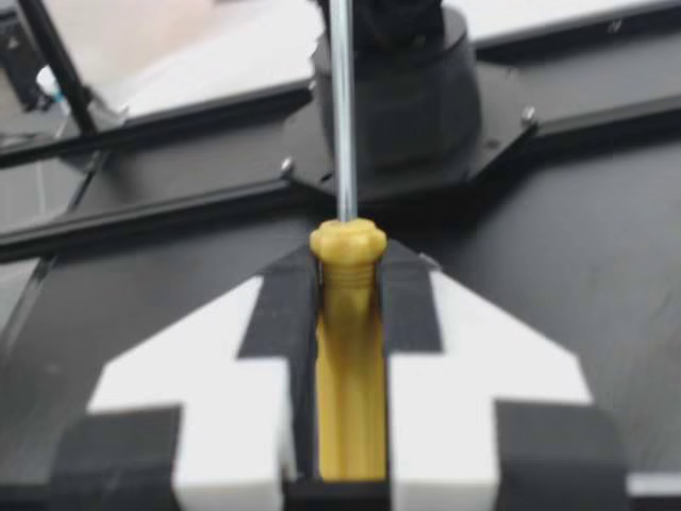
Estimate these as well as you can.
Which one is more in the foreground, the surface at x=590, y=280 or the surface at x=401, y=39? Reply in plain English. The surface at x=590, y=280 is in front.
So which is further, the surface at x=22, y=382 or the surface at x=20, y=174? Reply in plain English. My answer is the surface at x=20, y=174.
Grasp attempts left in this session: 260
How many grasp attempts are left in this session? 260 grasp attempts
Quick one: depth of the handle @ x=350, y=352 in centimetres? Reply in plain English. Close to 12.3 centimetres.
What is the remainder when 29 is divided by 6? The remainder is 5
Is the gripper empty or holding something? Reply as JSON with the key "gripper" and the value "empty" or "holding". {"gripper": "holding"}
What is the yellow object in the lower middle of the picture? It looks like the handle of a screwdriver.
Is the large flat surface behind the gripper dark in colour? Yes, it is dark.
